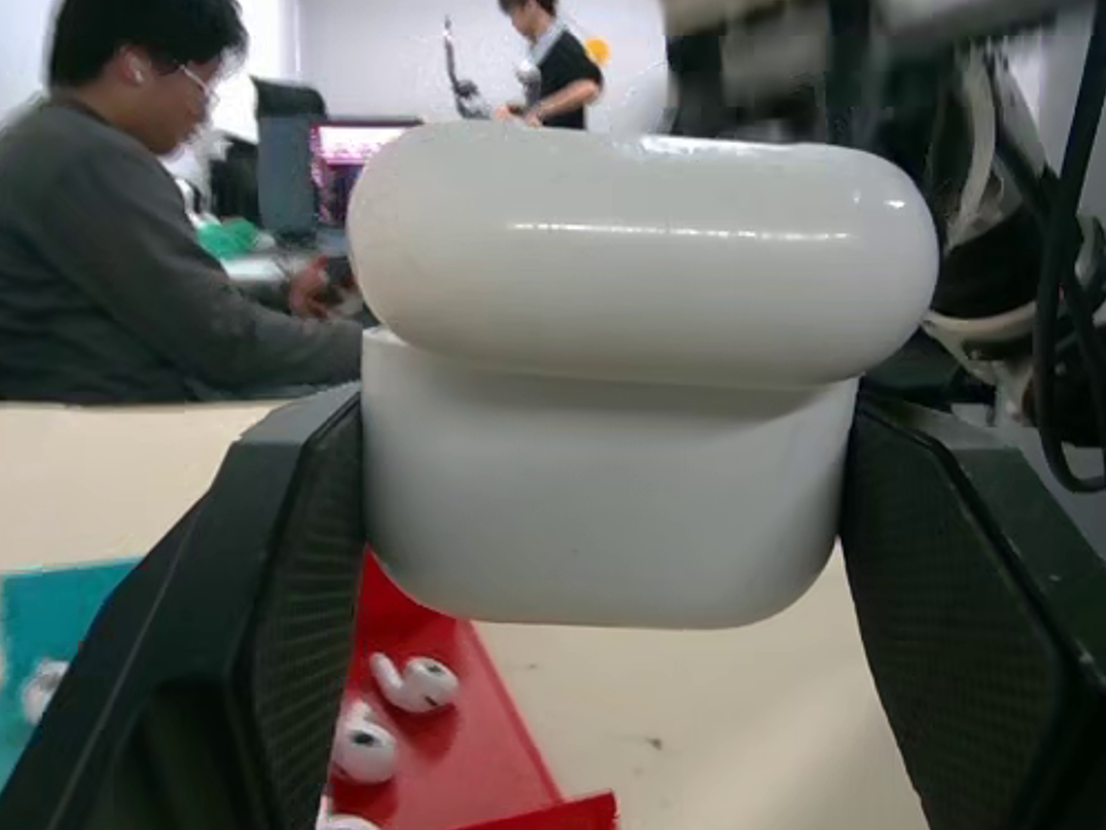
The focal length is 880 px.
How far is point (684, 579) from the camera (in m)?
0.09
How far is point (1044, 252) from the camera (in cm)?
26.8
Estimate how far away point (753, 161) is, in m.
0.08
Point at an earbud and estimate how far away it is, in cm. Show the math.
Location: (423, 688)
Edges: (378, 683), (458, 687)
Apparent size = sqrt((458 - 378)^2 + (687 - 683)^2) = 80 px
Actual size: about 2.8 cm
Depth = focal length * actual size / apparent size = 880 * 2.8 / 80 = 30.8 cm
